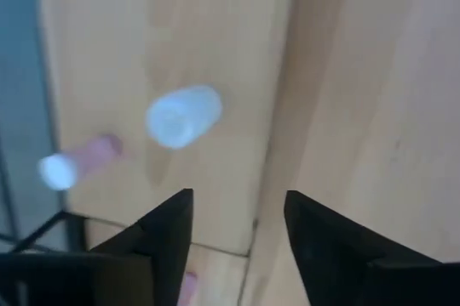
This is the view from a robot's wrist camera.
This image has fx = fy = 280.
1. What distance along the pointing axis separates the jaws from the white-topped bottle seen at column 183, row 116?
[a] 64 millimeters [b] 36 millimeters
a
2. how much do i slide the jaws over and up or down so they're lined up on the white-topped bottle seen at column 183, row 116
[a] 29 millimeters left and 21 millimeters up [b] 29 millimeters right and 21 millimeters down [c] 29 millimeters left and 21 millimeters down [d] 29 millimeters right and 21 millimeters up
a
